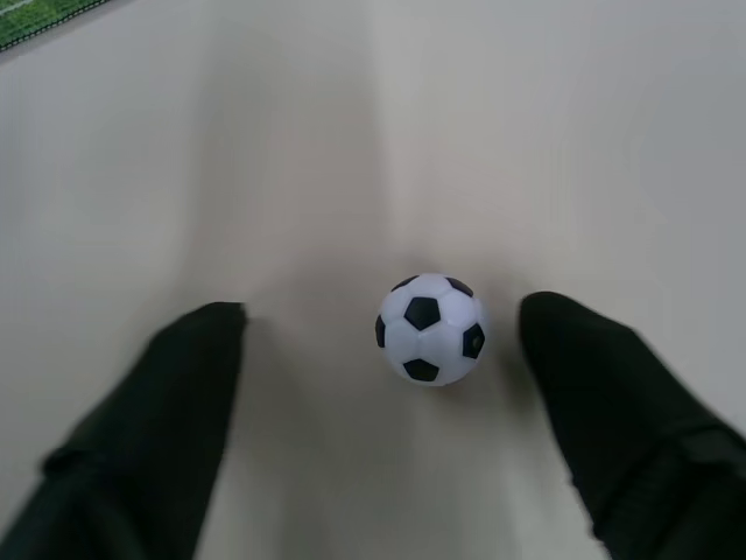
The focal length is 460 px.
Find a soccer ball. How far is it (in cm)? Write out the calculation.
Pixel: (431, 323)
Edge pixels: (375, 330), (486, 330)
Apparent size = 486 − 375 = 111 px
True size ≈ 2.3 cm
Distance from the camera = focal length × true size / apparent size = 460 × 2.3 / 111 = 9.5 cm
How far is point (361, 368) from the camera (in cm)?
10.5
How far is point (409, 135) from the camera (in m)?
0.13
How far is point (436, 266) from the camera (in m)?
0.12
